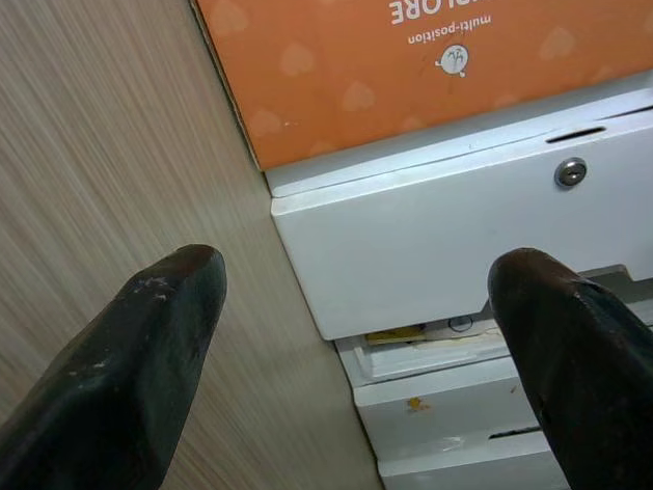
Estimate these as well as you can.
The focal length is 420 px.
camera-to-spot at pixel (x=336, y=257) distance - 13 in
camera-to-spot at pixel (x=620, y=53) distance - 10 in
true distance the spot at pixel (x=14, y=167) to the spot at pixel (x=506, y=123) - 11 in
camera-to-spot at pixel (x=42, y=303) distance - 4 in
